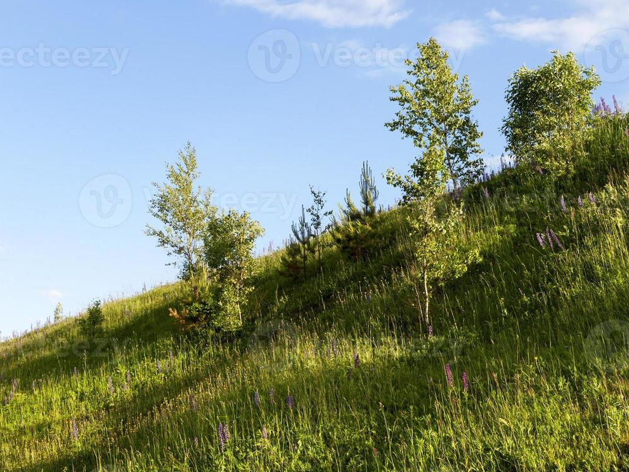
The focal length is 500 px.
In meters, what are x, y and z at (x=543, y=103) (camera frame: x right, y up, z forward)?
(6.38, 3.69, 13.68)

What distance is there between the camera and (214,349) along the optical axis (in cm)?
1271

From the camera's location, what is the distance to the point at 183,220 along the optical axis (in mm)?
19510

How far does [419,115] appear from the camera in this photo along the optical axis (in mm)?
15121

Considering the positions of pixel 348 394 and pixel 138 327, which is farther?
pixel 138 327

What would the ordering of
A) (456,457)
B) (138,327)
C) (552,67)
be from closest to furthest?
(456,457) < (552,67) < (138,327)

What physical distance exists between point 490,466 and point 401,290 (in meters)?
6.34

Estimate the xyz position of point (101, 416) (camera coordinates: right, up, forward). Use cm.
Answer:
(-476, -404, 1128)

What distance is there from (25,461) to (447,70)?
14.6 m

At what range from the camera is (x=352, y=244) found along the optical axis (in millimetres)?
14460

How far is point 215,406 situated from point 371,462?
3778mm

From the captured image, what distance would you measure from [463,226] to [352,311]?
3433mm

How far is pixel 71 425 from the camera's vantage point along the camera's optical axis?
36.5 ft

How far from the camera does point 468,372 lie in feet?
21.7

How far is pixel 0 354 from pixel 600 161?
21577 millimetres

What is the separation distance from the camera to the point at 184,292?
18057 mm

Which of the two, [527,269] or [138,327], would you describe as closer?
[527,269]

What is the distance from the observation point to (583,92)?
43.6 ft

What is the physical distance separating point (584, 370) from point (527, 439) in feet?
4.50

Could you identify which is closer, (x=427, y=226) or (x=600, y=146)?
(x=427, y=226)

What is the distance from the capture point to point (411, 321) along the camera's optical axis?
9.55 m

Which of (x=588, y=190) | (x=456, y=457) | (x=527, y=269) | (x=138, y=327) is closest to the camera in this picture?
(x=456, y=457)

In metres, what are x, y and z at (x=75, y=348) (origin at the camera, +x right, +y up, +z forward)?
(-7.99, -3.75, 16.74)
